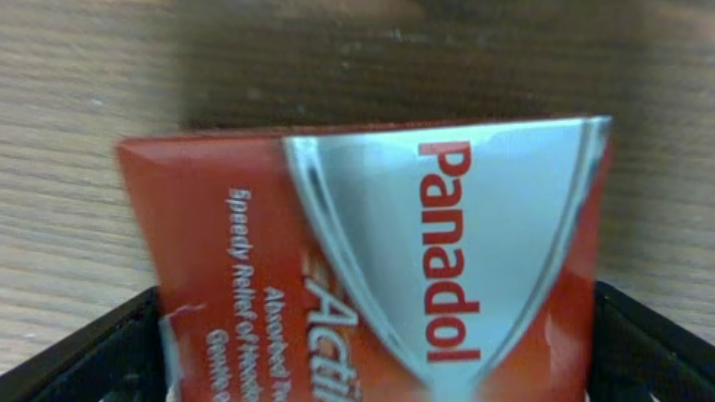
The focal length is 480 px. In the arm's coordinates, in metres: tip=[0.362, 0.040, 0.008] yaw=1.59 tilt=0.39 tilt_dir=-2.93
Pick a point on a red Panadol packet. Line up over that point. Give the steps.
Red Panadol packet: at (374, 251)
Spot straight below the gripper: (363, 309)
Offset right in the image ≈ 0.003 m
Offset up in the image ≈ 0.017 m
Image right, in the arm's axes = (cos(yaw), sin(yaw)) = (cos(1.59), sin(1.59)) = (-0.019, 1.000)
Image up, in the arm's axes = (-sin(yaw), cos(yaw)) = (-1.000, -0.019)
Move = offset right · image right + offset up · image up = 0.003 · (-0.019, 1.000) + 0.017 · (-1.000, -0.019) = (-0.017, 0.003) m
New position = tip + move = (0.362, 0.040) + (-0.017, 0.003) = (0.345, 0.043) m
Distance to move = √((-0.017)² + 0.003²) = 0.017 m
Already lined up (within 0.02 m)? 0.017 < 0.02, so yes
